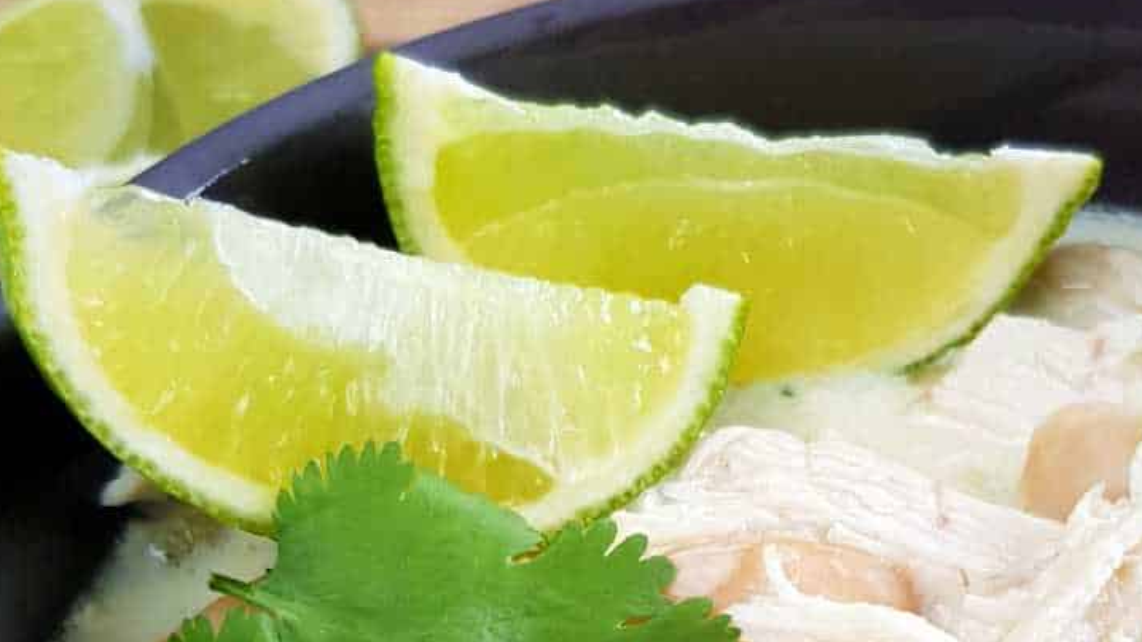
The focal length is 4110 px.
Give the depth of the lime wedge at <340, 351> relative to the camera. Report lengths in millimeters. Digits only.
292

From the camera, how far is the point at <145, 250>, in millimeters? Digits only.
287

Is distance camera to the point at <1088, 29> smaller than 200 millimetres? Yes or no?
no

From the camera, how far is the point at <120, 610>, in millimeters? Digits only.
300

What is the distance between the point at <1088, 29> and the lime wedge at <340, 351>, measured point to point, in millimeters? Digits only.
65

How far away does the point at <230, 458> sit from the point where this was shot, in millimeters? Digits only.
288

